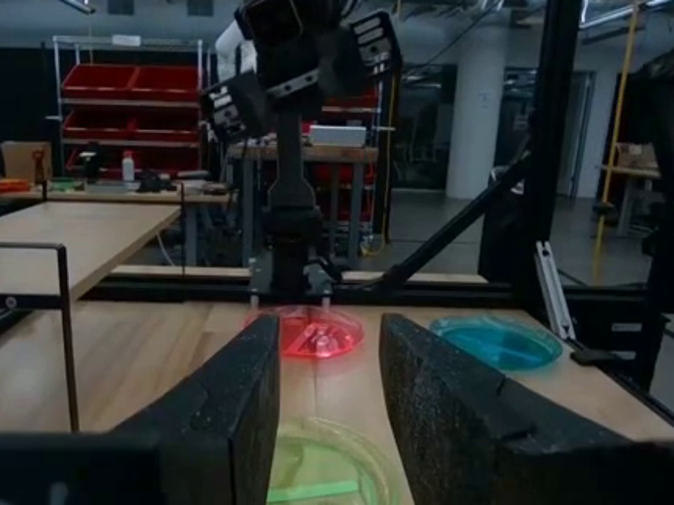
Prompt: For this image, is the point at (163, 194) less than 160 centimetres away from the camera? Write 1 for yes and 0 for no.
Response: 0

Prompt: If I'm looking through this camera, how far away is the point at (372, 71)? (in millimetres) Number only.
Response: 454

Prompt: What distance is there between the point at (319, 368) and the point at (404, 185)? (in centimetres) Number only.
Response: 428.2

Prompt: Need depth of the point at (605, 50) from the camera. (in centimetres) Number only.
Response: 449.8

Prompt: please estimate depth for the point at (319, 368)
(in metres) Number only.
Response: 0.570

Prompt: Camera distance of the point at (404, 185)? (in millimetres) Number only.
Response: 4739

